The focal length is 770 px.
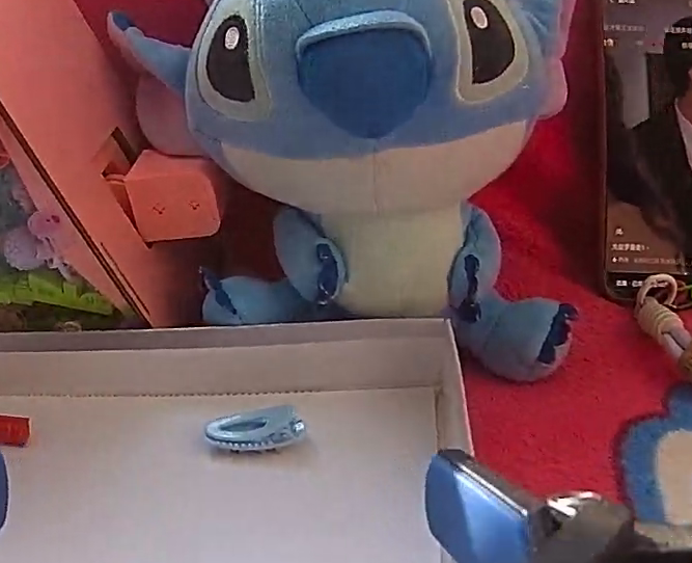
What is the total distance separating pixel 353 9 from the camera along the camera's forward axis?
0.260 m

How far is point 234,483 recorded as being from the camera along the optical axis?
0.932ft

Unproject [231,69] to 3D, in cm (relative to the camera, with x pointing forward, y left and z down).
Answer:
(28.4, 4.2, -8.1)

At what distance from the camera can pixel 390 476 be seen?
0.923 feet

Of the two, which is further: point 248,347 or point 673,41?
point 673,41

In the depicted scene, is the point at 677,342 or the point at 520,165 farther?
the point at 520,165

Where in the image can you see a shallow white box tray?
(447, 380)

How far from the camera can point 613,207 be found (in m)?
0.368

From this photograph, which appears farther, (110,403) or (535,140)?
(535,140)

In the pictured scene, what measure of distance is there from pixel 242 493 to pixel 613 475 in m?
0.138

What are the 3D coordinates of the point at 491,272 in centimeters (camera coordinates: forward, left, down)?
(32.1, -6.1, -0.4)

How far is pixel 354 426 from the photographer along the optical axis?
0.997ft

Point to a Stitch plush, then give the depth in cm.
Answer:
(368,106), 26.8 cm

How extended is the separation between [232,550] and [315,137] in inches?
5.90

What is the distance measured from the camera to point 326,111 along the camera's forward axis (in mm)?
272

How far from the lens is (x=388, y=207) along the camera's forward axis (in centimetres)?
30.3

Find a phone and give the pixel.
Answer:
[671,137]

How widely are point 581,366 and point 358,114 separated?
0.149m

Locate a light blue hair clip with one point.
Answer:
(256, 430)

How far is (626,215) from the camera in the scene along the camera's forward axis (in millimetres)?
367

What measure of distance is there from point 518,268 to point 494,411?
100 millimetres
